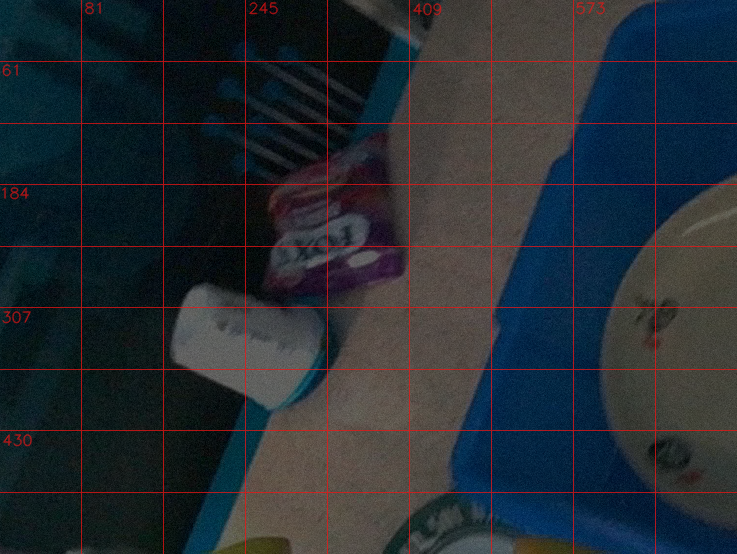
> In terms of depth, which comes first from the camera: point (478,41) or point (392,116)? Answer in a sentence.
Comparing point (478,41) with point (392,116), the nearer to the camera is point (478,41).
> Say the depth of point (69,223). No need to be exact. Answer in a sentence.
The range from the camera to point (69,223) is 0.65 m.
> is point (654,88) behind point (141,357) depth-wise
no
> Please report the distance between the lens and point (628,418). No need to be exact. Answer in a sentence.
The camera depth at point (628,418) is 0.34 m.
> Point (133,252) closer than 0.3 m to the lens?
no
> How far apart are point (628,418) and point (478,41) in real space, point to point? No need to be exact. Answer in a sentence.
Going straight from point (628,418) to point (478,41) covers 0.40 m.
